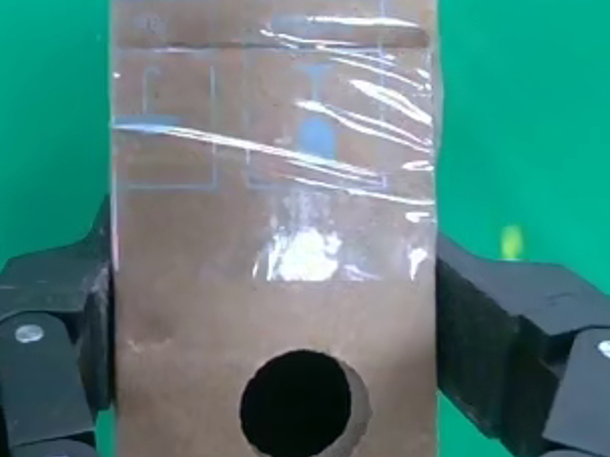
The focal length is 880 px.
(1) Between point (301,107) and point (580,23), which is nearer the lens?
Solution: point (301,107)
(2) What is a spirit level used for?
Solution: Checking whether a surface is level
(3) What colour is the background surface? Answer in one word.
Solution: Green
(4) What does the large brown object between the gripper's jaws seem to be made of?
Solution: It seems to be made of cardboard.
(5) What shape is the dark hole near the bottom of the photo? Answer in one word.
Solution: Round
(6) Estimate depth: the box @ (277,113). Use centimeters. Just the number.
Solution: 14.4
